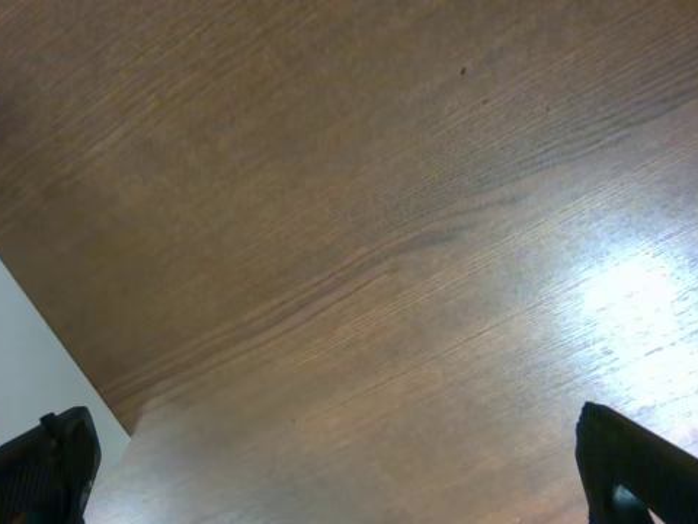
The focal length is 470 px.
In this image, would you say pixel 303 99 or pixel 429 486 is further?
pixel 429 486

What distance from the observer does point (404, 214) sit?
1.064 feet

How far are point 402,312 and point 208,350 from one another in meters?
0.147

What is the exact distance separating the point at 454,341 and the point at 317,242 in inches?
4.87

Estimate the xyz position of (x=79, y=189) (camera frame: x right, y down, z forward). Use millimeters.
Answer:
(-188, -50, 318)

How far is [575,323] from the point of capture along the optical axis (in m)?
0.346

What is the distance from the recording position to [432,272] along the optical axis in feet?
1.100

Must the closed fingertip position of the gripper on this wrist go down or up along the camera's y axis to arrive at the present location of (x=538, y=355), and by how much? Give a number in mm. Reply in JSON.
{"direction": "down", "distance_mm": 34}

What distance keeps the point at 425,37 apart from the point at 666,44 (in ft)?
0.485

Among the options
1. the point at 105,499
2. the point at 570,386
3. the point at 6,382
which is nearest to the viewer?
the point at 6,382

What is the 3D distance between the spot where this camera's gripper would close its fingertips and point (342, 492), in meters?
0.328

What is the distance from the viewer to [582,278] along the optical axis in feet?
1.106

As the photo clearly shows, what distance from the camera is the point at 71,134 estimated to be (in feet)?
1.011

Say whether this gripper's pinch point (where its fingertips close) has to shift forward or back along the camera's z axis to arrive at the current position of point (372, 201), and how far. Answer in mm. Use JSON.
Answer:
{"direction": "forward", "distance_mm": 227}

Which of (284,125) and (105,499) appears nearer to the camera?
(284,125)

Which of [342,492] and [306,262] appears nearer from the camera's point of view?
[306,262]

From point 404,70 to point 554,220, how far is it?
142 mm

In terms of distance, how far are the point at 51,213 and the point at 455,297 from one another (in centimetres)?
29.3

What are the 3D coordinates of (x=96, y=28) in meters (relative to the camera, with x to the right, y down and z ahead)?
(-0.162, -0.150, 0.291)

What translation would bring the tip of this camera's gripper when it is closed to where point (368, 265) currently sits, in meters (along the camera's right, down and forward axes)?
(0.019, -0.032, 0.239)

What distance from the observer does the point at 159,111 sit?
0.305 m

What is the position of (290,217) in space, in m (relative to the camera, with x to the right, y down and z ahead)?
(-0.041, -0.031, 0.324)

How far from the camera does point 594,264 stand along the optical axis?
1.097 feet

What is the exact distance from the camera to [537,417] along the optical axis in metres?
0.367

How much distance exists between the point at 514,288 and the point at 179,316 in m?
0.242

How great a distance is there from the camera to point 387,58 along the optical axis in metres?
0.298

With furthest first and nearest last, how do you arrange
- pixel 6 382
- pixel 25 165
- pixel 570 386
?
pixel 570 386 > pixel 25 165 > pixel 6 382
